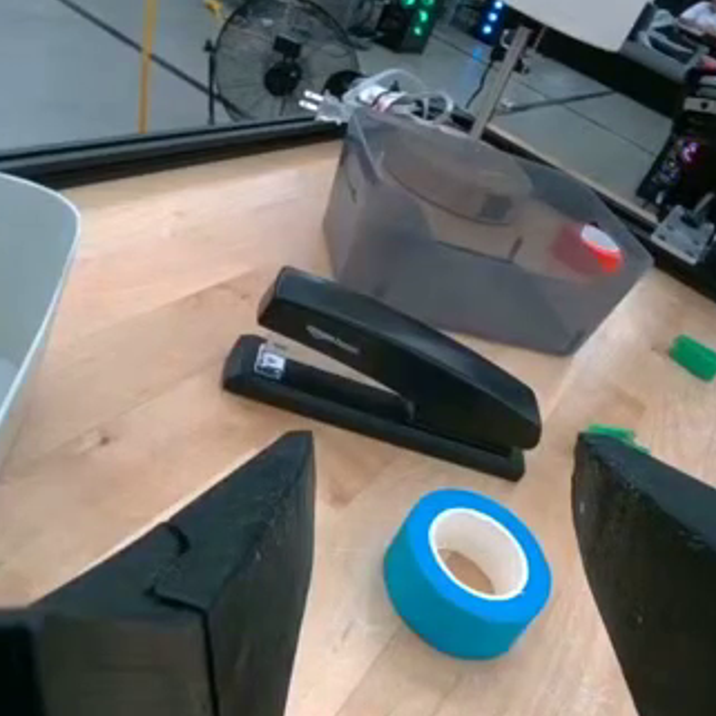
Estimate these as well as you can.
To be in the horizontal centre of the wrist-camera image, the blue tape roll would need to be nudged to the left.
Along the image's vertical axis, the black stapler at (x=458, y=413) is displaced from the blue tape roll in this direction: up.
